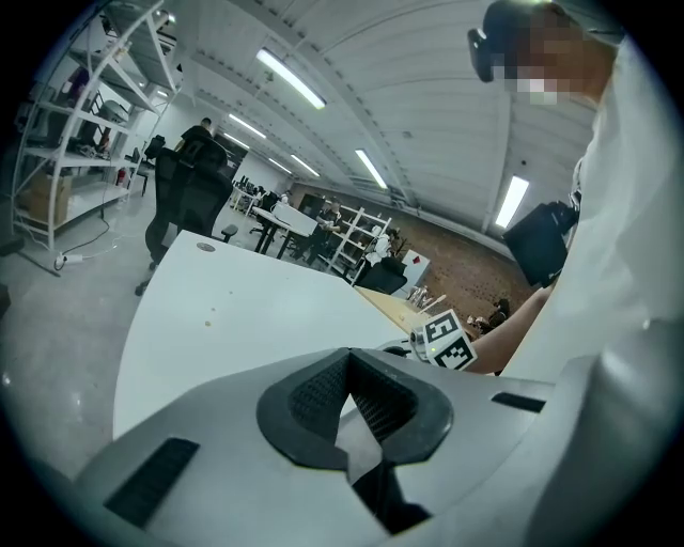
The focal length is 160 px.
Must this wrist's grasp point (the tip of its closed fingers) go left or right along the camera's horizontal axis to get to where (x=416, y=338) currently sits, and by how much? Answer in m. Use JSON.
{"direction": "right", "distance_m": 0.115}

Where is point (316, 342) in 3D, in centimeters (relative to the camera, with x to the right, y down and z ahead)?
(-6.2, 15.4, 32.6)

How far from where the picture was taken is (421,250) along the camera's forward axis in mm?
3801

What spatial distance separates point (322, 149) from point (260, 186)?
2.78m

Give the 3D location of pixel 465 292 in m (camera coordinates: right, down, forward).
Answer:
(2.624, 0.479, 3.062)

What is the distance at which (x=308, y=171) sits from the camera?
4.97 metres

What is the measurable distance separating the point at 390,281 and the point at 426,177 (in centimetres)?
241.9

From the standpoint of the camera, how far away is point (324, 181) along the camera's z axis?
16.911ft

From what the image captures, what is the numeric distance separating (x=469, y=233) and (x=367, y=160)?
2633 mm

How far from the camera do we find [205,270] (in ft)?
1.01

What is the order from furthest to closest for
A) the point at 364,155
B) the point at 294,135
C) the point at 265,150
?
the point at 265,150
the point at 294,135
the point at 364,155

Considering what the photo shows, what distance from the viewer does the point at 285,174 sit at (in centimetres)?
540.2

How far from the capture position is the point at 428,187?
305.7 cm

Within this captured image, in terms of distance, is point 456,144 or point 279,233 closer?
point 456,144

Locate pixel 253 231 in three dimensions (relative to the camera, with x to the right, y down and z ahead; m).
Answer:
(-2.273, -0.972, 3.632)

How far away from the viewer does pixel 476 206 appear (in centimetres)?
255.5

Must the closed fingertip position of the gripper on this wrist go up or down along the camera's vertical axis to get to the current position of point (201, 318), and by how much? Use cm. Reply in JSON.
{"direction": "down", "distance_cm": 2.4}

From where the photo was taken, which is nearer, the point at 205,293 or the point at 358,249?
the point at 205,293

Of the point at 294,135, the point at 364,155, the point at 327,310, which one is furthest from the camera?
the point at 294,135

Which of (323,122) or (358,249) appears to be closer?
(323,122)

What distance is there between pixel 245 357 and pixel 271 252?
3.31 m

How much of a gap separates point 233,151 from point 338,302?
7117 mm

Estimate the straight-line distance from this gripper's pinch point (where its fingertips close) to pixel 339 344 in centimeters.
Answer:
28.0

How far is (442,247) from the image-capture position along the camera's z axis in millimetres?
3530

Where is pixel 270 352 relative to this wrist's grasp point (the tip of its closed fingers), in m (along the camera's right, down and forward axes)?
(-0.131, 0.081, 0.126)

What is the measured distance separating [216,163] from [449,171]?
310.1 cm

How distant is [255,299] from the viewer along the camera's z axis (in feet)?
1.11
